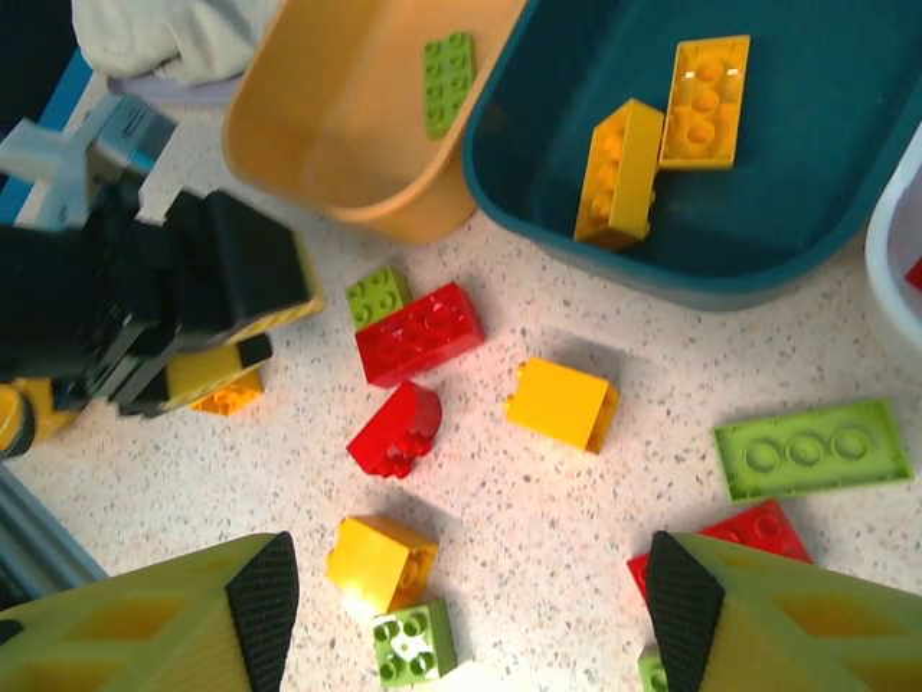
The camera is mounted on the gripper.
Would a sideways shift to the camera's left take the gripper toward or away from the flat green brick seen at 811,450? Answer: away from
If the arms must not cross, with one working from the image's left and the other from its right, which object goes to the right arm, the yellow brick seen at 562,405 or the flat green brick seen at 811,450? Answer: the flat green brick
